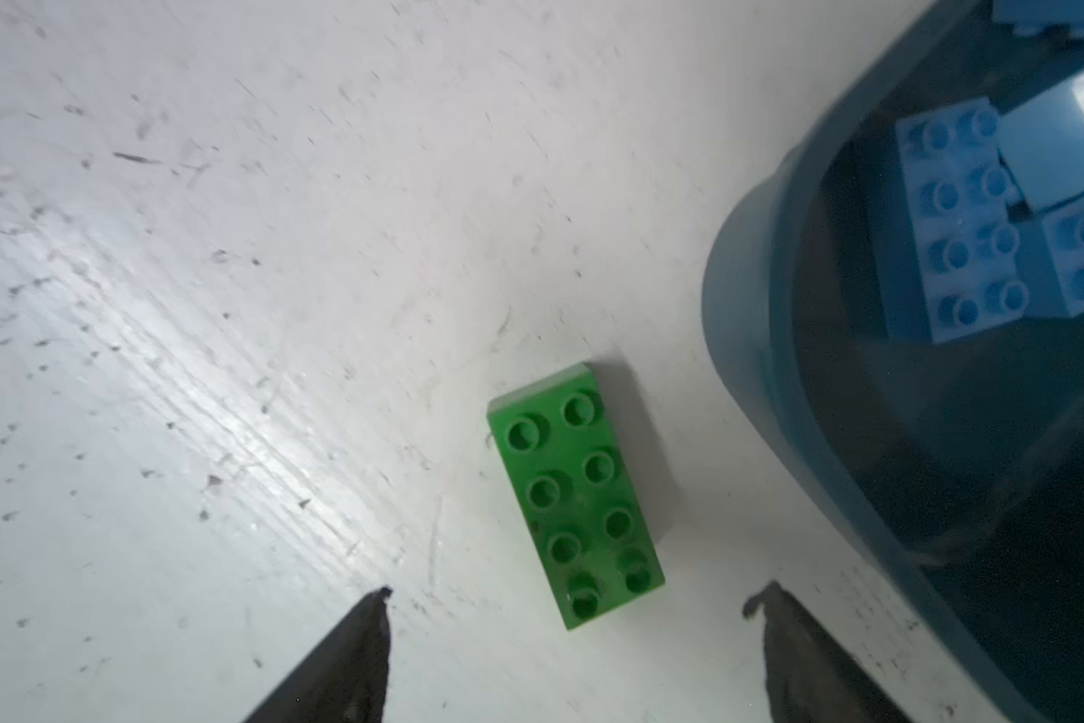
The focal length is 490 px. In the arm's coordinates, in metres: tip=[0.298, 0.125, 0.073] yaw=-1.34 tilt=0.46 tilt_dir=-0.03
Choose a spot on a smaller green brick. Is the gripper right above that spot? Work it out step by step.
Smaller green brick: at (550, 427)
Spot straight below the gripper: (555, 525)
Offset right in the picture ≈ -0.001 m
Offset up in the picture ≈ 0.025 m
Picture right, in the arm's axes = (cos(yaw), sin(yaw)) = (cos(-1.34), sin(-1.34)) = (0.229, -0.973)
Picture up, in the arm's axes = (-sin(yaw), cos(yaw)) = (0.973, 0.229)
Move = offset right * picture right + offset up * picture up = -0.001 * (0.229, -0.973) + 0.025 * (0.973, 0.229) = (0.024, 0.007) m
Goal = tip + move = (0.298, 0.125) + (0.024, 0.007) = (0.322, 0.132) m
Distance to move = sqrt(0.024^2 + 0.007^2) = 0.025 m
Lined up (within 0.02 m)? 0.025 >= 0.02, so no
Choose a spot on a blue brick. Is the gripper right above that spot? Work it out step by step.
Blue brick: at (938, 184)
Spot straight below the gripper: (555, 525)
Offset right in the picture ≈ 0.104 m
Offset up in the picture ≈ 0.088 m
Picture right, in the arm's axes = (cos(yaw), sin(yaw)) = (cos(-1.34), sin(-1.34)) = (0.229, -0.973)
Picture up, in the arm's axes = (-sin(yaw), cos(yaw)) = (0.973, 0.229)
Move = offset right * picture right + offset up * picture up = 0.104 * (0.229, -0.973) + 0.088 * (0.973, 0.229) = (0.109, -0.081) m
Goal = tip + move = (0.298, 0.125) + (0.109, -0.081) = (0.407, 0.044) m
Distance to move = sqrt(0.109^2 + (-0.081)^2) = 0.136 m
Lined up (within 0.02 m)? 0.136 >= 0.02, so no
